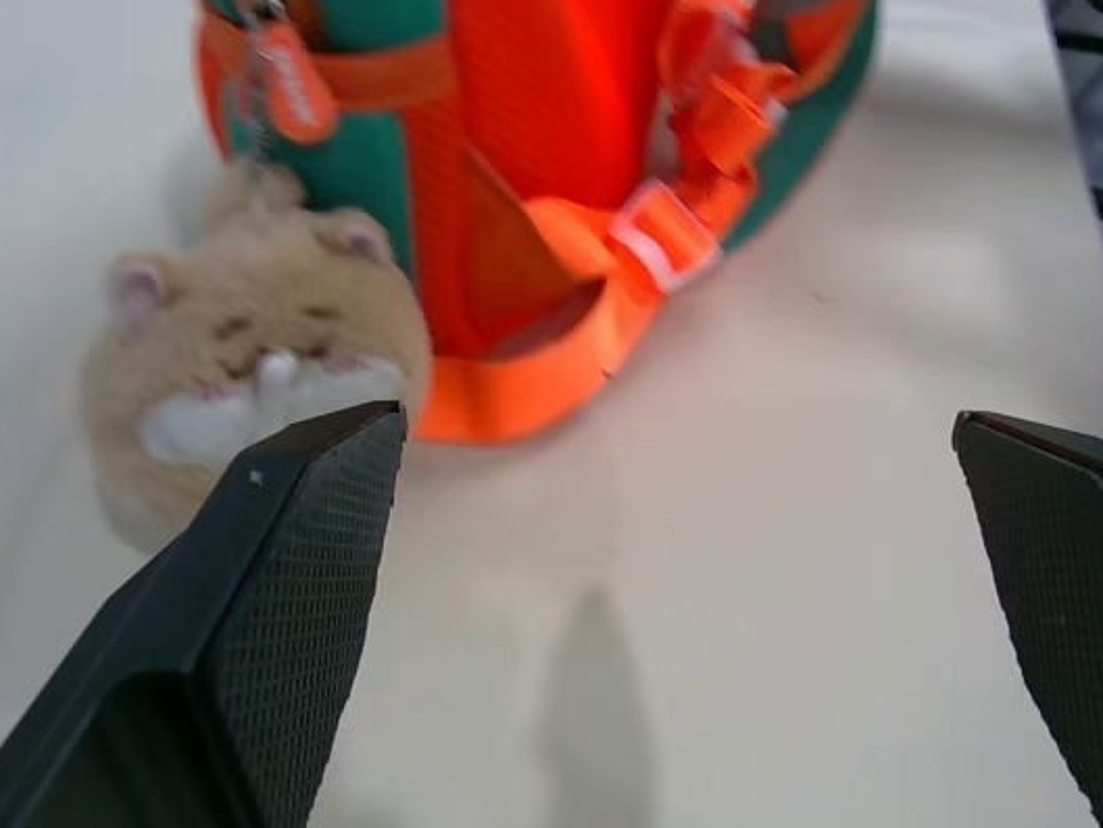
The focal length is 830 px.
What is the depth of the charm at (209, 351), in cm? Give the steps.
Actual size ≈ 7.3 cm
Edge pixels: (83, 419), (392, 254)
Size in pixels = √((392 − 83)² + (419 − 254)²) = 350 px
Distance from the camera = focal length × actual size / size in pixels = 830 × 7.3 / 350 = 17.3 cm
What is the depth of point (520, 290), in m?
0.23
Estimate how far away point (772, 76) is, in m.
0.24
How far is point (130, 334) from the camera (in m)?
0.17
